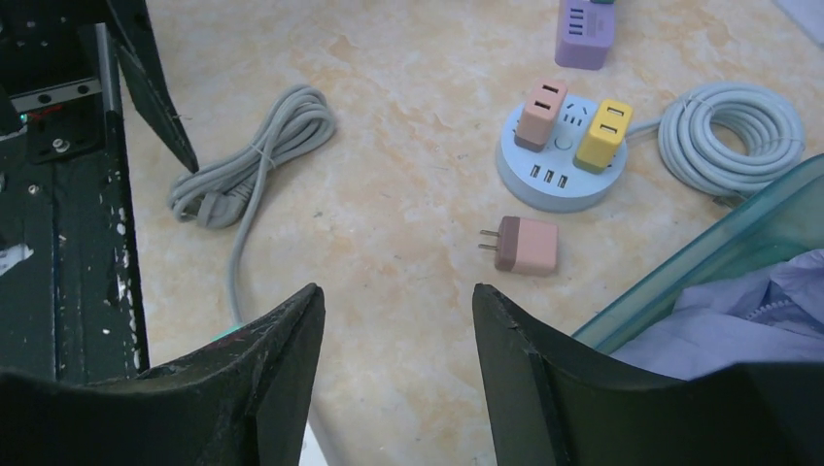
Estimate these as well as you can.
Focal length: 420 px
Suppose the image were accidentally flipped top-to-bottom. On which side of centre would the socket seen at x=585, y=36 then be, right or left? right
Compared with panning right, does panning the camera left carry less or more chance of the socket blocking the middle of the view? less
In a y-up frame laid over the photo, is the y component of the offset vector from the plug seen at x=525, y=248 toward the socket positive or negative? positive
If the gripper sweeps from the far right of the camera view to the far left, does it pass the plug after or before passing its current position? before
